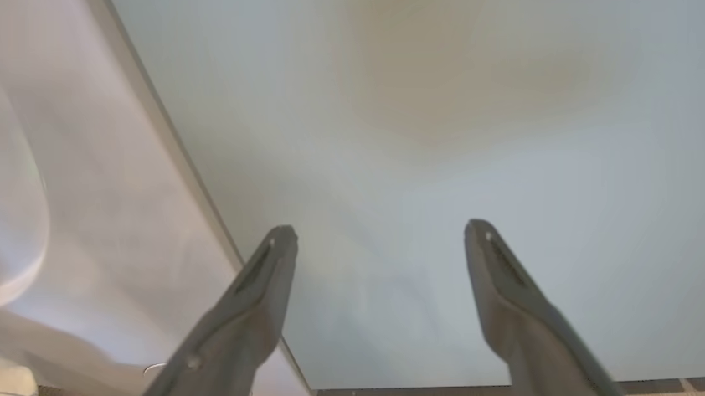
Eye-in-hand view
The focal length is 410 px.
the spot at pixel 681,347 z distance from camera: 32.4 cm
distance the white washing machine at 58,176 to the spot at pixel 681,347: 48.1 cm
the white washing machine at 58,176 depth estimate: 25.4 cm
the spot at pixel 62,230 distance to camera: 28.8 cm
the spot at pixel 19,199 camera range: 29.8 cm
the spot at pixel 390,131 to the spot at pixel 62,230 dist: 23.7 cm
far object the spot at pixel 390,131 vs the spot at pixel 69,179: the spot at pixel 69,179
